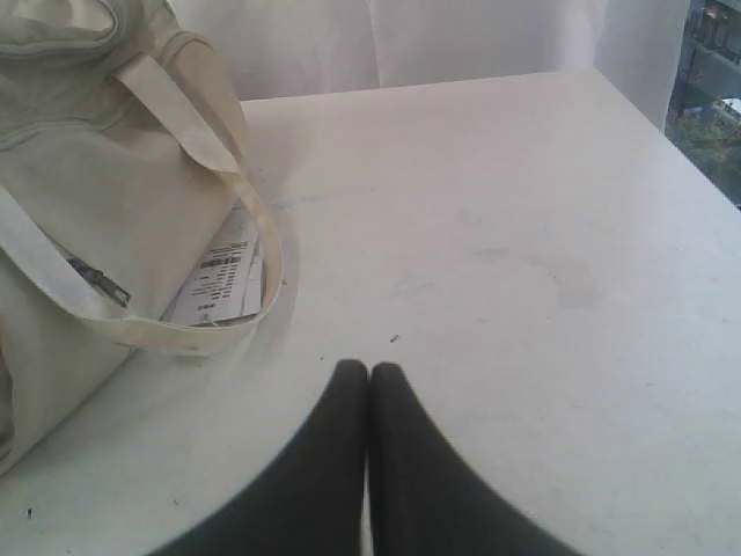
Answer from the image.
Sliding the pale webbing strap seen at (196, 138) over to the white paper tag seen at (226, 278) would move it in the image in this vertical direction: down.
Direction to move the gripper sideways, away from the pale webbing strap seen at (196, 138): right.
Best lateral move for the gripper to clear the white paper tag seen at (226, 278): right.
